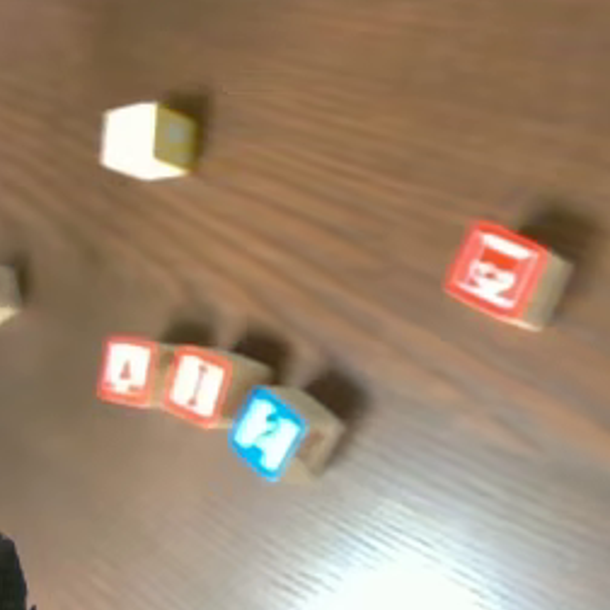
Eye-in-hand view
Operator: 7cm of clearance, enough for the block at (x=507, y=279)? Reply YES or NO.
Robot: YES
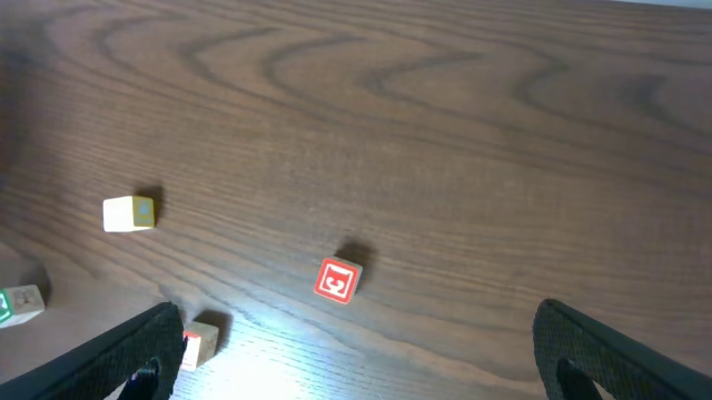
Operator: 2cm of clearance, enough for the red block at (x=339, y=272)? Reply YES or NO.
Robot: NO
